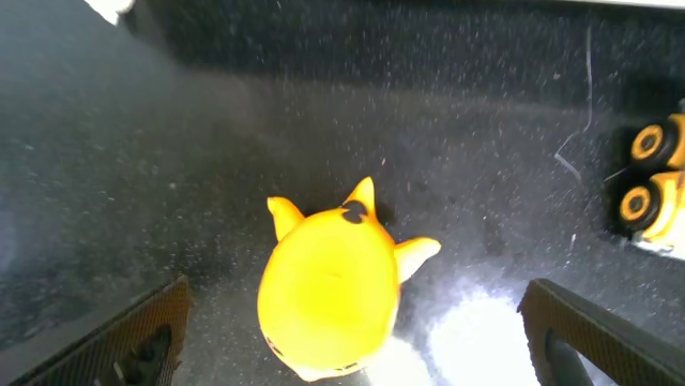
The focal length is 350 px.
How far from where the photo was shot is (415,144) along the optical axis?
10.19 inches

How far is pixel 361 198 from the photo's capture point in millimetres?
248

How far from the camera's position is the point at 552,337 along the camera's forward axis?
0.09 meters

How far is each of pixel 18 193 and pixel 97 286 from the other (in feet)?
0.35

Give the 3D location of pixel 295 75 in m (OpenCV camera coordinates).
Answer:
(-0.031, -0.093, 0.272)

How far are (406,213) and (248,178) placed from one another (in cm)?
12.2

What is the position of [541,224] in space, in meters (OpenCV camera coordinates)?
(0.147, 0.022, 0.246)

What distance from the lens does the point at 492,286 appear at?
9.63 inches

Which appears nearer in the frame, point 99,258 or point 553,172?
point 553,172

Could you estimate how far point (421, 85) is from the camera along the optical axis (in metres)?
0.26

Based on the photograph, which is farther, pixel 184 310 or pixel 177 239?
pixel 177 239

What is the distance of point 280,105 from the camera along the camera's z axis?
27.2cm

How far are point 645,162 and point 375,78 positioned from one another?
0.20 m

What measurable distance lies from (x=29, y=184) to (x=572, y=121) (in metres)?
0.43

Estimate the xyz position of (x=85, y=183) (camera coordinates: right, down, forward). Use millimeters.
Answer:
(-205, -8, 282)

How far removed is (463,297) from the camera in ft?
0.81

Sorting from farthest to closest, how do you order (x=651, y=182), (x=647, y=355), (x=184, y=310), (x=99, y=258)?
(x=99, y=258), (x=651, y=182), (x=184, y=310), (x=647, y=355)

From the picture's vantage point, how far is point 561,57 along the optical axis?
10.03 inches

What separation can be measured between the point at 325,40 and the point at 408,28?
64mm

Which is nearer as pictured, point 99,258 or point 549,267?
point 549,267

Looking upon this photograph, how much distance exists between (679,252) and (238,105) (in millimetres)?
321

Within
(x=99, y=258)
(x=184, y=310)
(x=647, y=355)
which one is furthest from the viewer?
(x=99, y=258)

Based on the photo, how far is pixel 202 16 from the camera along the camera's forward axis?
11.20 inches
